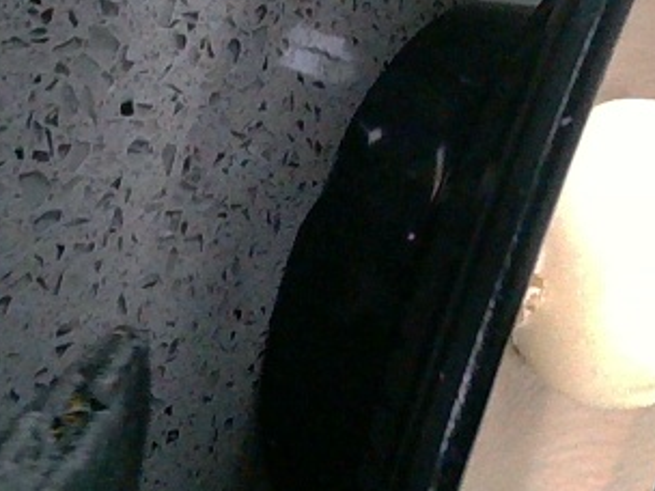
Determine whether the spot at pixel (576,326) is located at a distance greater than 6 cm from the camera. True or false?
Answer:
true
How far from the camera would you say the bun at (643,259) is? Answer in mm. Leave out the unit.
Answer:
140
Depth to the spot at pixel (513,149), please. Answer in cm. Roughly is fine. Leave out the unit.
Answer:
6
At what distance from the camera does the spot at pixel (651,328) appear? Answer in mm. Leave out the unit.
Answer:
142
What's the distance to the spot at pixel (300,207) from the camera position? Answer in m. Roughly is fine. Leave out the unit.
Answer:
0.13
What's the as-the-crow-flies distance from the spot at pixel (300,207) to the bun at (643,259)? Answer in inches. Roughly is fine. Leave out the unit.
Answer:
2
